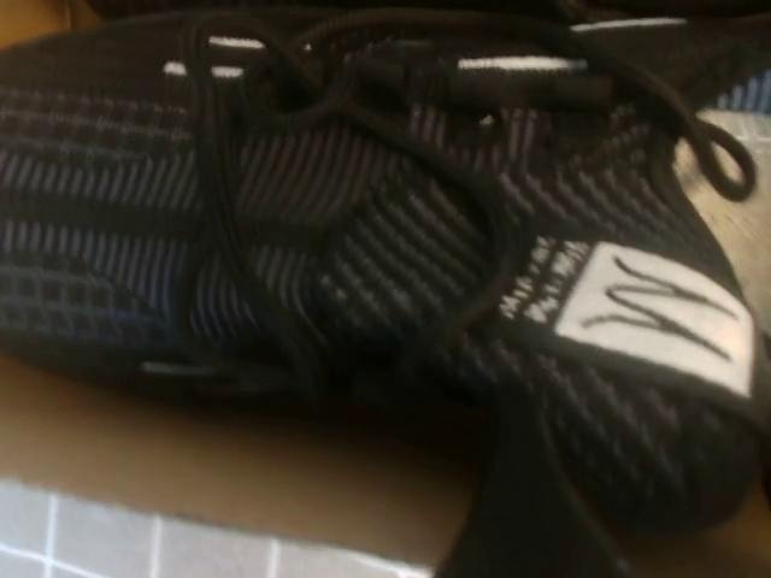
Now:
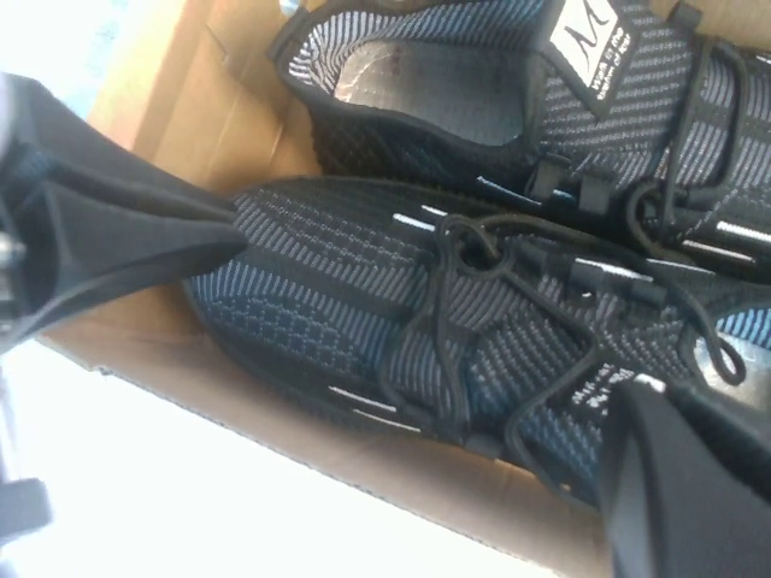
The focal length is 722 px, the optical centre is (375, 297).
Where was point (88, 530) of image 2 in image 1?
out of view
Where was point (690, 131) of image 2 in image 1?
out of view
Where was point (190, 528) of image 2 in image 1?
[126, 551]
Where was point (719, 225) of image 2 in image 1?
out of view
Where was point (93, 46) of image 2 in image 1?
out of view
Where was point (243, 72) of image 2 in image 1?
out of view
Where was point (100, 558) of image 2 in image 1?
out of view
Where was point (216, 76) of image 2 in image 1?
out of view
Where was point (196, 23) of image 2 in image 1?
out of view
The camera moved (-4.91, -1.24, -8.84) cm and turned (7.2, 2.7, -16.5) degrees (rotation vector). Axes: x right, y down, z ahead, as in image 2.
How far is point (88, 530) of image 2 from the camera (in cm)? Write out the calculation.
Same point in image 1: out of view, so can't triangulate
Depth ≈ 36.8 cm
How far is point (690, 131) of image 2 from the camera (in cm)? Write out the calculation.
Same point in image 1: out of view, so can't triangulate
Depth ≈ 25.4 cm
